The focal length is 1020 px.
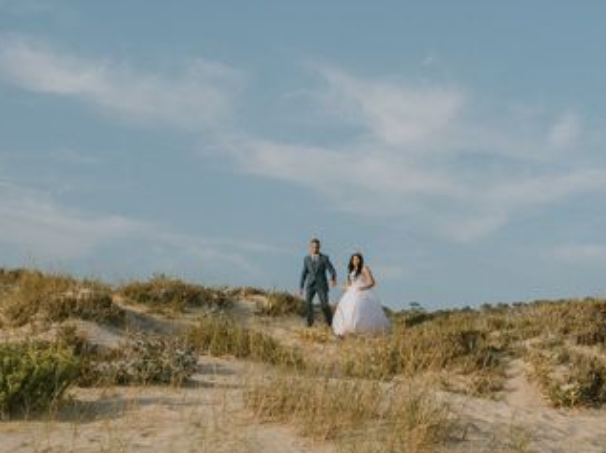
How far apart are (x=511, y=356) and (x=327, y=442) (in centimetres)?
853

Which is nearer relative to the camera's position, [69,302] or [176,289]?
[69,302]

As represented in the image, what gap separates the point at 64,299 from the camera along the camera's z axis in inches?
732

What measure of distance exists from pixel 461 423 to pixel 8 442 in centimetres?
451

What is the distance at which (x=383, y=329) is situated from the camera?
2042 cm

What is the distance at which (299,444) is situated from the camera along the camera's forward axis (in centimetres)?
982

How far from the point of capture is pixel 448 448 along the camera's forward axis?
391 inches

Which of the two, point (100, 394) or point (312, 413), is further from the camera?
point (100, 394)

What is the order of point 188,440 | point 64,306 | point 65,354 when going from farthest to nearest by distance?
point 64,306 > point 65,354 > point 188,440

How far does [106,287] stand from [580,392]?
1017 centimetres

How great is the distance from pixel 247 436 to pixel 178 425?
1.00 meters

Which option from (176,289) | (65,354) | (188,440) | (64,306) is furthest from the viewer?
(176,289)

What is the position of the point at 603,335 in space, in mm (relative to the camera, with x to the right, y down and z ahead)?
(5406, 1982, 18006)

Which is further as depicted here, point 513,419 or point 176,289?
point 176,289

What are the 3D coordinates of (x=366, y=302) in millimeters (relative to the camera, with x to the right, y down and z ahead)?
(1276, 1534, 20476)

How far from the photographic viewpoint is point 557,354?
1707 centimetres

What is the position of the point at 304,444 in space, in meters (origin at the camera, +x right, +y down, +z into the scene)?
(0.03, 2.06, 9.83)

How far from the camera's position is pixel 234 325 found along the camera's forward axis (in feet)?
57.3

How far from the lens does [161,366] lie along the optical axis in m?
13.6

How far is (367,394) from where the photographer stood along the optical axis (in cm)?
1068

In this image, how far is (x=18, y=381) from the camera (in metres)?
11.2

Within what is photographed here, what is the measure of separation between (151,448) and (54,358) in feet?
8.50

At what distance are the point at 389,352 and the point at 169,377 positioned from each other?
15.0 feet
